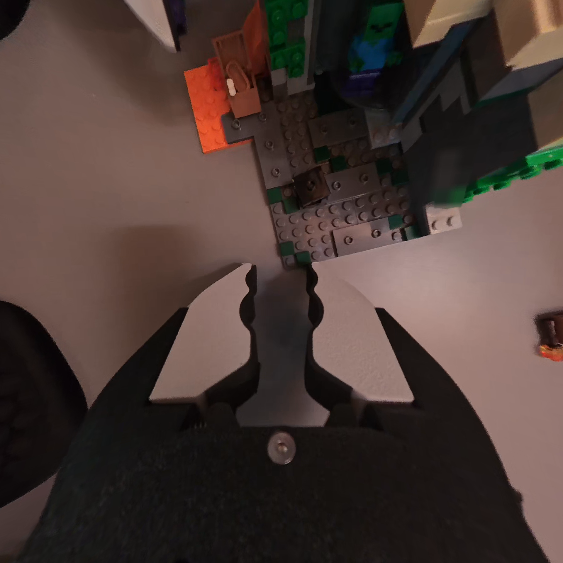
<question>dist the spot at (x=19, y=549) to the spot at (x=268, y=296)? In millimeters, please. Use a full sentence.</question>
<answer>A string stretched from the spot at (x=19, y=549) to the spot at (x=268, y=296) would measure 253 millimeters.</answer>
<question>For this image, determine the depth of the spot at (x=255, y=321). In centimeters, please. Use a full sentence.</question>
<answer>In this image, the depth of the spot at (x=255, y=321) is roughly 15.1 centimeters.</answer>
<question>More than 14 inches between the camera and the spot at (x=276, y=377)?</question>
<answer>no</answer>
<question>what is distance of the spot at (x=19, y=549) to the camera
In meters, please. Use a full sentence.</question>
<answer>The range from the camera to the spot at (x=19, y=549) is 0.167 meters.</answer>
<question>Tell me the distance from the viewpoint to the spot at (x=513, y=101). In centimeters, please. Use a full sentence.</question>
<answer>The distance from the camera to the spot at (x=513, y=101) is 6.8 centimeters.</answer>
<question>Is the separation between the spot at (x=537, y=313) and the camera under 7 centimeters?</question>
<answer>no</answer>
